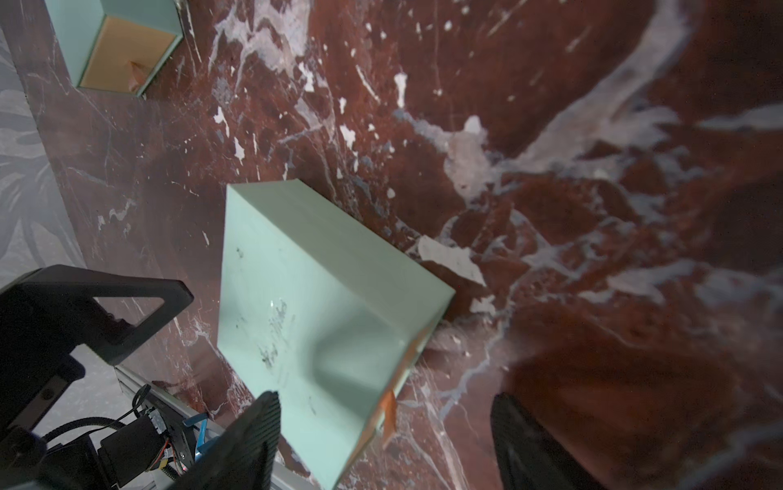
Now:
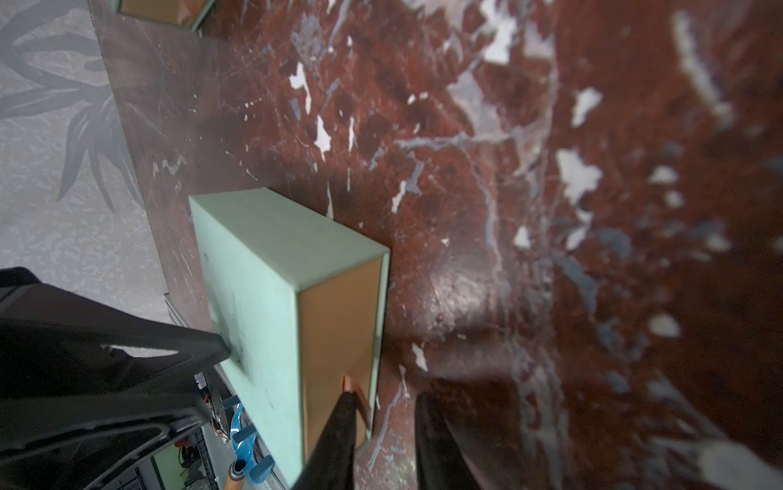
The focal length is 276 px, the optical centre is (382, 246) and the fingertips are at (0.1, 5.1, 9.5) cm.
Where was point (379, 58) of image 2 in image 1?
[262, 97]
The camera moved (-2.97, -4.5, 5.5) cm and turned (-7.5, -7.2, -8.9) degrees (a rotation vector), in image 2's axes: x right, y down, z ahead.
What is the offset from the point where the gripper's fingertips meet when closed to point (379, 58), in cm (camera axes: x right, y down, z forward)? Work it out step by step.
Match in image 1: (262, 97)
Lens distortion: small
Corrected for the turn = (262, 97) rotated by (7.5, 7.2, 8.9) degrees = (321, 39)
Parallax in x = 321 - 379 = -58 px
Pixels from centre = 321 - 382 = -61 px
Depth = (focal length * move right - pixels from centre * move ahead) / parallax = (276 * (-2.97) - (-61) * 5.5) / (-58) = (-819.72 - (-335.5)) / (-58) = -484.22 / (-58) = 8.3 cm
Right of the camera ≈ -0.1 cm
Down from the camera ≈ -5.3 cm
Offset = (right, down, depth) - fingertips = (-0.1, -5.3, 8.3) - (0.1, 5.1, 9.5) = (-0.2, -10.4, -1.2) cm
Between the fingers? no
